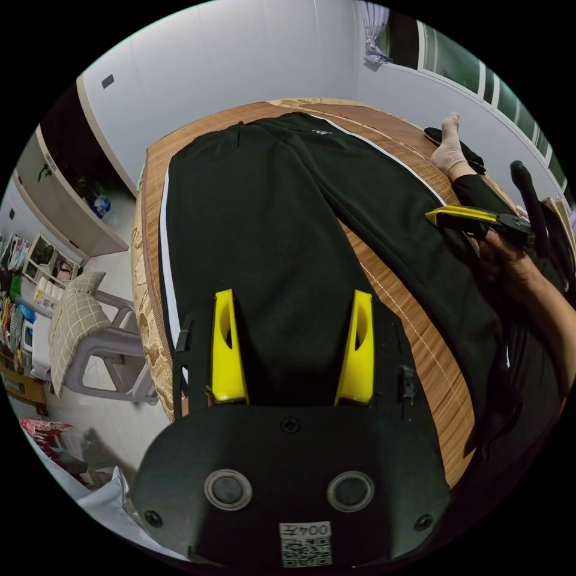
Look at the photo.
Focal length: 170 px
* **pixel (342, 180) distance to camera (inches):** 11.5
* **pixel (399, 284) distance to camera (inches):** 8.6
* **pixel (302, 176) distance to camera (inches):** 10.7
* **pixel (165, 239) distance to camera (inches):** 9.8
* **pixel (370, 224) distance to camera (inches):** 9.6
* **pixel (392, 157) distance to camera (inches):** 13.1
